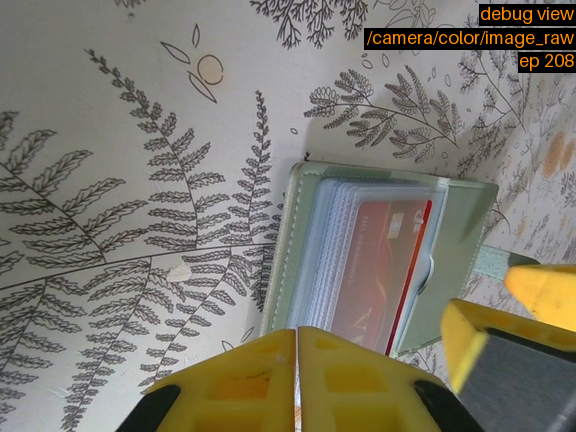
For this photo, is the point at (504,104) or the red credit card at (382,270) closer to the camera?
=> The red credit card at (382,270).
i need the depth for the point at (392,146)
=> 5.9 inches.
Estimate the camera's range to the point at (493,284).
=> 11.8 inches.
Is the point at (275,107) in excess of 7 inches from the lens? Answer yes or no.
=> No.
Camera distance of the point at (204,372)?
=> 2.7 inches.
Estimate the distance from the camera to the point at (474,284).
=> 10.6 inches.
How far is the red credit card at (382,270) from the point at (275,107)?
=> 3.3 inches.
